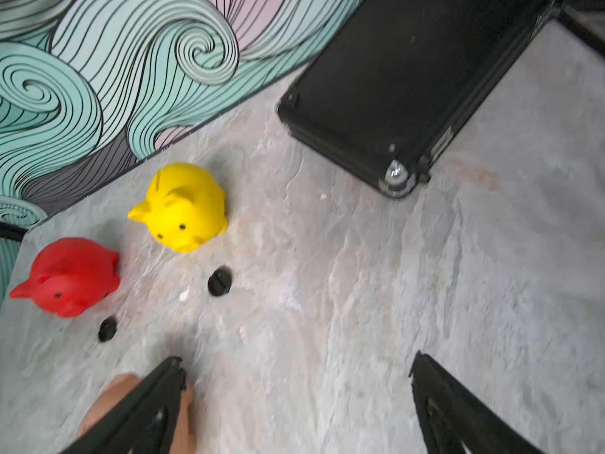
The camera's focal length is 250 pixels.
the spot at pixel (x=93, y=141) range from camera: 511 mm.
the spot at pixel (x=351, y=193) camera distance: 338 mm.
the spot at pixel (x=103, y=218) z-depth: 520 mm.
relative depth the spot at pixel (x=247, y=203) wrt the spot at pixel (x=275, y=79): -102 mm.
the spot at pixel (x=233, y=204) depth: 402 mm.
